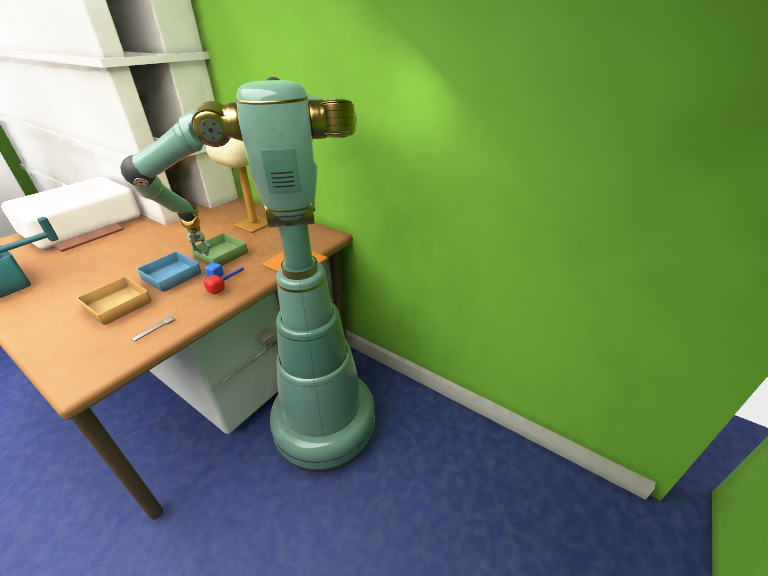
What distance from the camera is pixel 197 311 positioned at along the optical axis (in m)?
1.35

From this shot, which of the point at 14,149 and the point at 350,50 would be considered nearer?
the point at 350,50

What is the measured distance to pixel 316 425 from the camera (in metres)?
1.53

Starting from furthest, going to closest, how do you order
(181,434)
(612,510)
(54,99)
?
1. (54,99)
2. (181,434)
3. (612,510)

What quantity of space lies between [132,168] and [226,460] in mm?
1272

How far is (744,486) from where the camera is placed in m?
1.34

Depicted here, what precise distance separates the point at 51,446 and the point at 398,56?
2243 millimetres

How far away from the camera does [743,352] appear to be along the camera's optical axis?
3.618ft

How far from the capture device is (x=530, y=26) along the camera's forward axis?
1023 millimetres

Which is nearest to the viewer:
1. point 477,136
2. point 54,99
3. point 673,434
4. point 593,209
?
point 593,209

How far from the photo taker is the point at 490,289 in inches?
59.51

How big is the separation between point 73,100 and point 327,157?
4.324ft

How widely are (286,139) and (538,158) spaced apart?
0.76 meters

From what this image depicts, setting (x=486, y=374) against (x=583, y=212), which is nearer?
(x=583, y=212)

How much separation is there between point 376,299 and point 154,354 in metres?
1.04

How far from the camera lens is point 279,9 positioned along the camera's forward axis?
145.4 cm

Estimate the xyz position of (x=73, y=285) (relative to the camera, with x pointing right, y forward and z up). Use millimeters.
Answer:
(-1226, 1487, 10)

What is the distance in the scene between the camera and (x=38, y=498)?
155.0 centimetres

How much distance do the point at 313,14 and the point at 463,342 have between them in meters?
1.45

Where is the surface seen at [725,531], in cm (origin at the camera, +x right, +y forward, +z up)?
(122.4, 134.9, -87.2)

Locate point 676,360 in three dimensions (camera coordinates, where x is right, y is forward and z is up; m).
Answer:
(0.951, 1.224, -0.236)

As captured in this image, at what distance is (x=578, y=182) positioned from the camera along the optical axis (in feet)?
3.74

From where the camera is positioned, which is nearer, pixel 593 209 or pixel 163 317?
pixel 593 209
